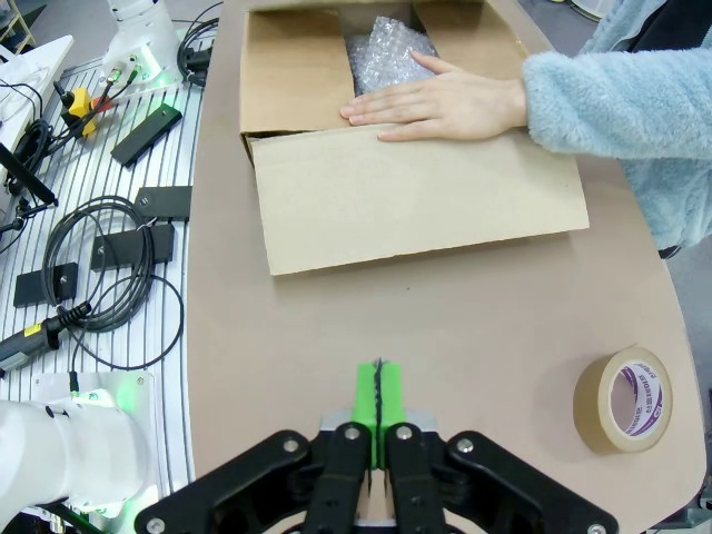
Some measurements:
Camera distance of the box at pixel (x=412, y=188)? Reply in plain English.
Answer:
Relative to the camera, the box at pixel (x=412, y=188) sits at a depth of 35.7 cm.
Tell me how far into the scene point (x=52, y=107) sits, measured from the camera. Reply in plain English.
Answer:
The camera sees point (x=52, y=107) at a depth of 70.9 cm.
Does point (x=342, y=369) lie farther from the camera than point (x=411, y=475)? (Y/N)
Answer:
Y.
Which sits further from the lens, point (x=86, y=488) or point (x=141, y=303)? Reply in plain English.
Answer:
Of point (x=141, y=303) and point (x=86, y=488), the more remote from the camera is point (x=141, y=303).
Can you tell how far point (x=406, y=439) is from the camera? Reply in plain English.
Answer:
Seen from the camera, point (x=406, y=439) lies at a depth of 10.2 cm.
